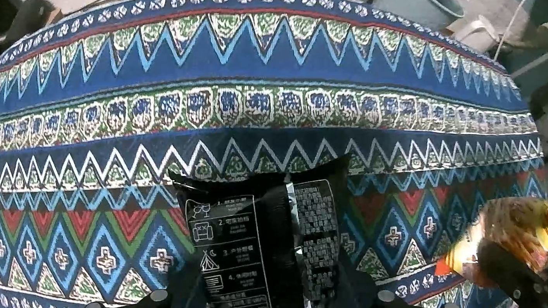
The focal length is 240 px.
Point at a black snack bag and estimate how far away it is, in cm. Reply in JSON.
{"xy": [239, 224], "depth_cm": 9.8}
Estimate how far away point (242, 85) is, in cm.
12.8
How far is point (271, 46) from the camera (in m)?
0.127
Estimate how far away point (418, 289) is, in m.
0.136
